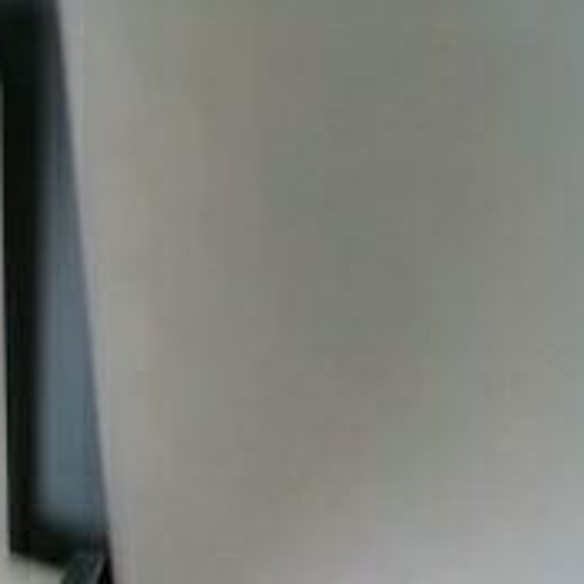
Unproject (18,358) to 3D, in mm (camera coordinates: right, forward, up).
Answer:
(-126, 254, -18)

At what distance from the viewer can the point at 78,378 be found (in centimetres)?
25.4

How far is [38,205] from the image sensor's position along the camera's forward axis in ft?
0.775

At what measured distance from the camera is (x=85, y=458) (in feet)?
0.867

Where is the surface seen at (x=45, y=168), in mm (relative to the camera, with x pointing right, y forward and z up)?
(-104, 232, 29)

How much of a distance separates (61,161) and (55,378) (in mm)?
60

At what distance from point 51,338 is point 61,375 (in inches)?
0.43

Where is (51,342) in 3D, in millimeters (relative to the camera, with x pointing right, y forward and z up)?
(-110, 251, -13)

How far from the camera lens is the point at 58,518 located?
273 millimetres

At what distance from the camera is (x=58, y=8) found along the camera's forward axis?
0.217 metres

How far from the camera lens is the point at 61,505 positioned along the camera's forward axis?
27.1cm

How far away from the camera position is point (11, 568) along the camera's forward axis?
0.282 metres

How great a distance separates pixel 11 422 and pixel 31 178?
0.237 ft

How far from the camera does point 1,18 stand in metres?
0.218

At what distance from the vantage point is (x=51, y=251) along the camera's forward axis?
0.241m
